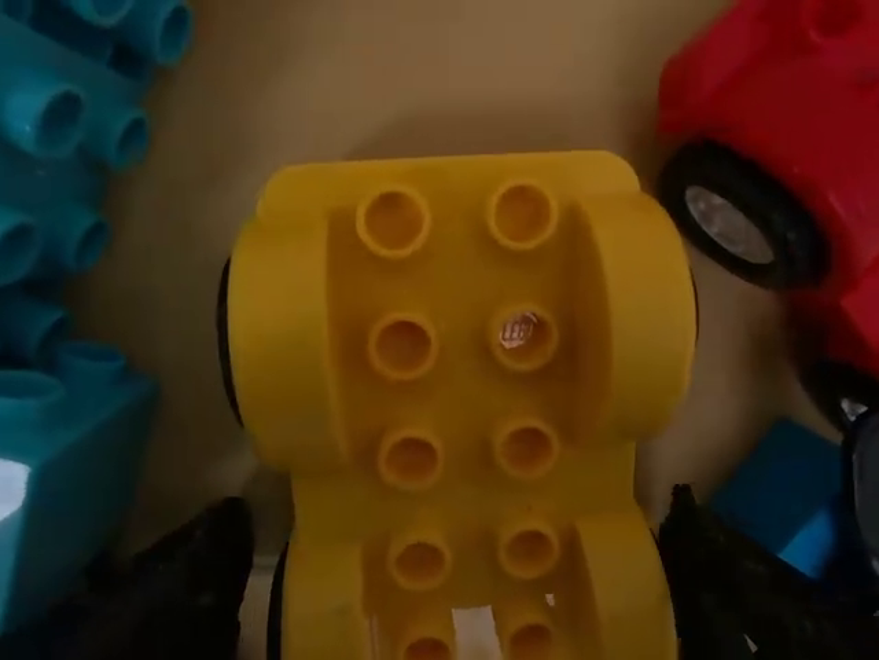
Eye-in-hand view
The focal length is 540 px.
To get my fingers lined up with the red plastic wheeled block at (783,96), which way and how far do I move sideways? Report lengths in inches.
right 1.8
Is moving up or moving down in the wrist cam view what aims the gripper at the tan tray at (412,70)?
up
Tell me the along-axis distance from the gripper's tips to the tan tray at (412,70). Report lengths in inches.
1.0
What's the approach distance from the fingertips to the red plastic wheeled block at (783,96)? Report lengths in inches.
0.4
